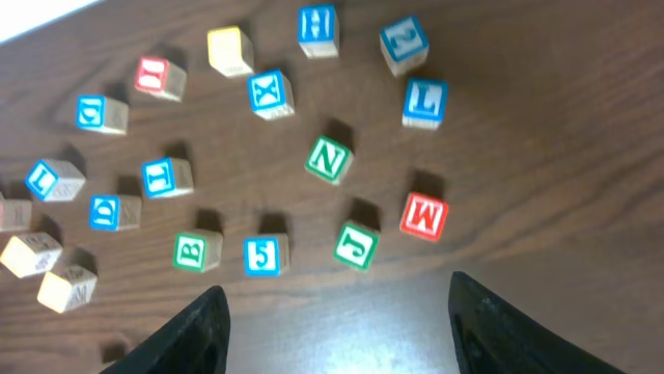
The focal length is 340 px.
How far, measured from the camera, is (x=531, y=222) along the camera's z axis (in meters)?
0.273

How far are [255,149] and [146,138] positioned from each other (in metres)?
0.117

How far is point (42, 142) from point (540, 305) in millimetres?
510

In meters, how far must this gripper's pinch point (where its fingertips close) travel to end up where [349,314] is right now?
0.218

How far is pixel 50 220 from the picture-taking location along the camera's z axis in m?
0.355

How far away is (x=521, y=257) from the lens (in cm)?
27.3

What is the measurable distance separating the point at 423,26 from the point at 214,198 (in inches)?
9.74

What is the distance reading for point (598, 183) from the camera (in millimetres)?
265

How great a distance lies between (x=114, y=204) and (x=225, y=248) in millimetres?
109

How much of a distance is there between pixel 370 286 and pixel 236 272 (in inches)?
4.98

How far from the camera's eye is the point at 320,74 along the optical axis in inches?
12.12

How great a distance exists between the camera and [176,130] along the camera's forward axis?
332mm

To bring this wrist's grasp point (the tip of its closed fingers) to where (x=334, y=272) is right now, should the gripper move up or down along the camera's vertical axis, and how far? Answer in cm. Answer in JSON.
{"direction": "down", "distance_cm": 4.3}

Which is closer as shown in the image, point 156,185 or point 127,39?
point 156,185

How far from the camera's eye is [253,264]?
11.10 inches

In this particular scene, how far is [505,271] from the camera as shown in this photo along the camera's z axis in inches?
10.84

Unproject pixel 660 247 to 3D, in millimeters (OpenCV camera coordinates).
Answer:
(254, 48, 256)

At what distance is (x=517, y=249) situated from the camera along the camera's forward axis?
0.274 metres

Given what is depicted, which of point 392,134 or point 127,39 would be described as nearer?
point 392,134

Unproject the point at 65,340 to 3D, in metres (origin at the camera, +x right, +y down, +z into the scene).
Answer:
(-0.275, 0.161, 0.348)

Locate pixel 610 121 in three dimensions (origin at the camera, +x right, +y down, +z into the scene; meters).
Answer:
(0.224, -0.051, 0.264)

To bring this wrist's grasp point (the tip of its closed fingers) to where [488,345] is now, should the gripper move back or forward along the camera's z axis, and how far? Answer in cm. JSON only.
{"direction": "back", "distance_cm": 2.1}

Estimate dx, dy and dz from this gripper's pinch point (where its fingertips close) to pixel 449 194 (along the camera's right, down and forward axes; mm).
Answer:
(103, -27, 190)

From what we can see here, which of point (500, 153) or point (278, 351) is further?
point (278, 351)

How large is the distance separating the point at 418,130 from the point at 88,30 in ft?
1.173
